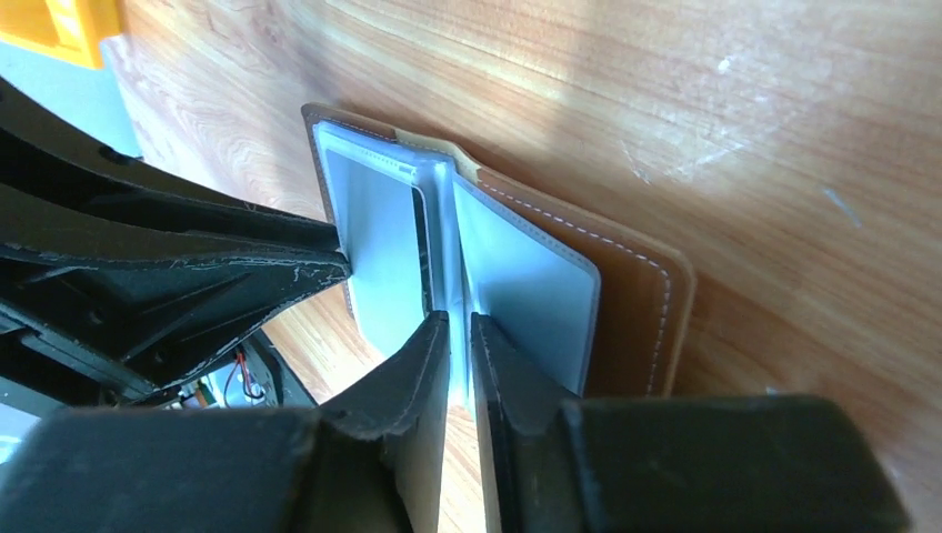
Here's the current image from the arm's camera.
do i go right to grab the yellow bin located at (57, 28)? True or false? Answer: False.
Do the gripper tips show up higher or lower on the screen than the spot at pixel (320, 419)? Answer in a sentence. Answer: In the picture, the gripper tips appear higher than the spot at pixel (320, 419).
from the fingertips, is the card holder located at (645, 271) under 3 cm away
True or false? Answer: False.
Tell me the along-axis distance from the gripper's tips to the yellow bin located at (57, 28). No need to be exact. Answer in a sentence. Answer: Depth-wise, along the approach, the yellow bin located at (57, 28) lies in front of the fingers by 0.29 m.
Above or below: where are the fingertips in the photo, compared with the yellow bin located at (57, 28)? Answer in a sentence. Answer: In the photo, the fingertips are below the yellow bin located at (57, 28).
